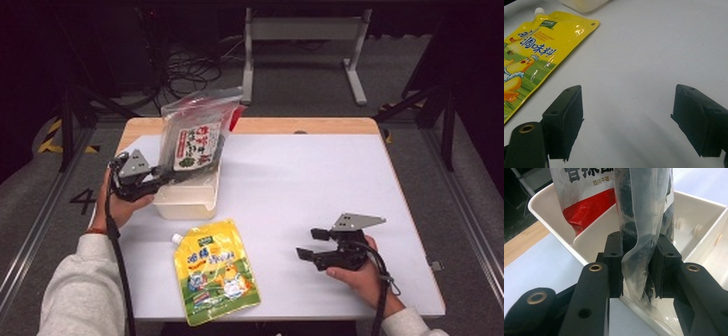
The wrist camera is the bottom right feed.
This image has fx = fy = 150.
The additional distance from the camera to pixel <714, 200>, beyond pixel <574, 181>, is 73mm.
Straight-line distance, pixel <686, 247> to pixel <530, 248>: 253mm.
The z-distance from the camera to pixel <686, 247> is 188mm.
